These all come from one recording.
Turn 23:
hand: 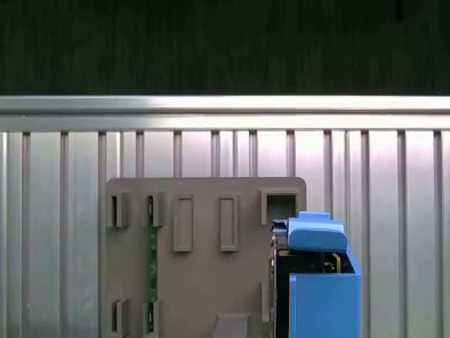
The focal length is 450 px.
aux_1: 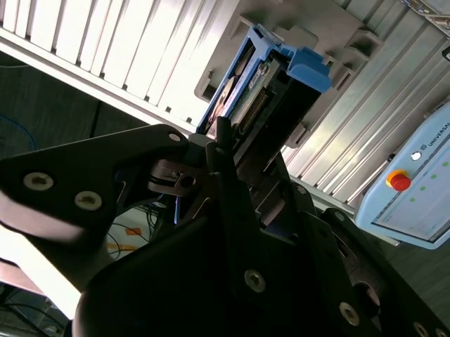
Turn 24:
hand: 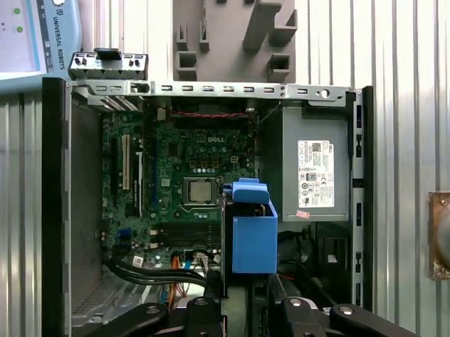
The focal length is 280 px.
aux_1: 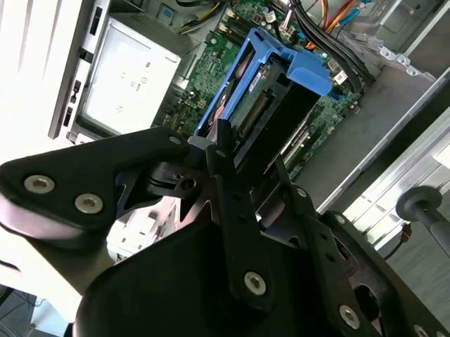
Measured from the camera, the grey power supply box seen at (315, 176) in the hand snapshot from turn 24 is 32 cm away.
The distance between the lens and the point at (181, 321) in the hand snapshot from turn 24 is 11 cm.
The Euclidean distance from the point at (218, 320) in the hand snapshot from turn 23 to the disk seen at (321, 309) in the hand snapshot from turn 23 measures 35 cm.
